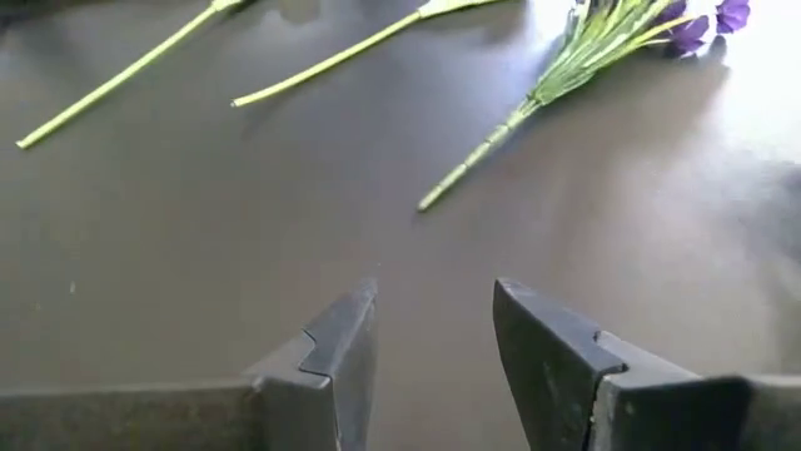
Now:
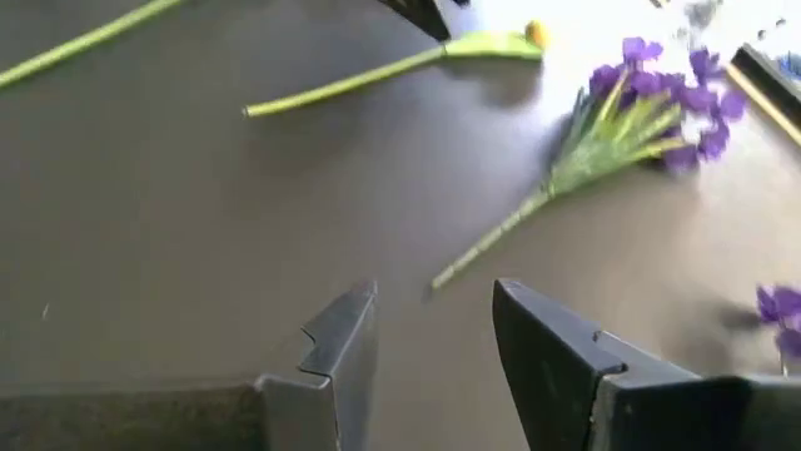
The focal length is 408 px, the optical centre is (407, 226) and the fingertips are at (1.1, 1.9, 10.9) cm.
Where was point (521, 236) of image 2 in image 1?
[512, 146]
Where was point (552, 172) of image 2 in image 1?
[538, 82]
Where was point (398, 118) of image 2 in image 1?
[381, 79]
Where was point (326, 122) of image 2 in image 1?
[311, 97]
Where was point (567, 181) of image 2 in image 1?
[555, 85]
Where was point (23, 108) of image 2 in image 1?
[58, 146]
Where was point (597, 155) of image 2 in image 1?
[586, 54]
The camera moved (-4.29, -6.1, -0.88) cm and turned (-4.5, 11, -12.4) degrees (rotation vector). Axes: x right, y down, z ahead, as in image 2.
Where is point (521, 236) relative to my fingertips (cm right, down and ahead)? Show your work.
Same point in image 1: (512, 146)
Lens distortion: small
Corrected for the turn = (512, 146) rotated by (4.5, -11, 12.4) degrees = (451, 131)
Disparity in y = 131 − 236 = -105 px
Pixels from centre = 131 − 226 = -95 px
Depth = (focal length × move down − pixels from centre × move ahead) ÷ disparity = (408 × (-6.1) − (-95) × (-0.88)) ÷ (-105) = (-2488.8 − 83.6) ÷ (-105) = -2572.4 ÷ (-105) = 24.5 cm
Right of the camera = (x − centre x) × depth ÷ focal length = (521 − 407) × 24.5 ÷ 408 = 6.8 cm
Down from the camera = (y − centre y) × depth ÷ focal length = (236 − 226) × 24.5 ÷ 408 = 0.6 cm
Offset = (right, down, depth) − fingertips = (6.8, 0.6, 24.5) − (1.1, 1.9, 10.9) = (5.7, -1.3, 13.6) cm
Between the fingers? no
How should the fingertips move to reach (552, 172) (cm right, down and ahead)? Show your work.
Same point in image 1: (538, 82)
Lens distortion: small
Corrected for the turn = (538, 82) rotated by (4.5, -11, 12.4) degrees = (489, 76)
Disparity in y = 76 − 172 = -96 px
Pixels from centre = 76 − 226 = -150 px
Depth = (focal length × move down − pixels from centre × move ahead) ÷ disparity = (408 × (-6.1) − (-150) × (-0.88)) ÷ (-96) = (-2488.8 − 132) ÷ (-96) = -2620.8 ÷ (-96) = 27.3 cm
Right of the camera = (x − centre x) × depth ÷ focal length = (552 − 407) × 27.3 ÷ 408 = 9.7 cm
Down from the camera = (y − centre y) × depth ÷ focal length = (172 − 226) × 27.3 ÷ 408 = -3.6 cm
Offset = (right, down, depth) − fingertips = (9.7, -3.6, 27.3) − (1.1, 1.9, 10.9) = (8.6, -5.5, 16.4) cm
Between the fingers? no
